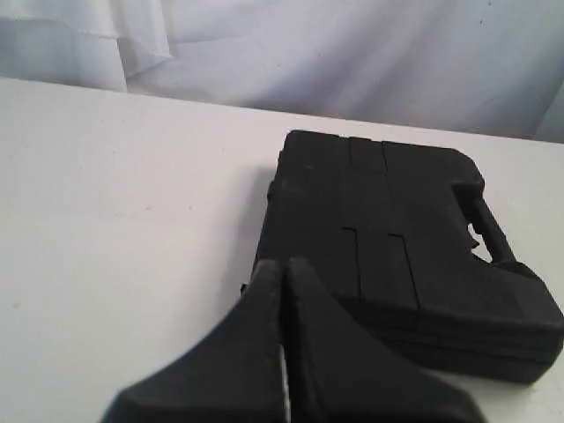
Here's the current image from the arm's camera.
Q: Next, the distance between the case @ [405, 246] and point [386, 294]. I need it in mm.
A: 55 mm
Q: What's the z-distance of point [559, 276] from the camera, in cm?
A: 41.4 cm
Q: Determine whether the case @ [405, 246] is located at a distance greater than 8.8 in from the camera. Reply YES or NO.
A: YES
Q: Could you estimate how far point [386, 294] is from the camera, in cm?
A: 28.1 cm
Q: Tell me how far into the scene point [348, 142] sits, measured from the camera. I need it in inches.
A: 18.4 in
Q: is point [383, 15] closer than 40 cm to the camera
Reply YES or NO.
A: NO
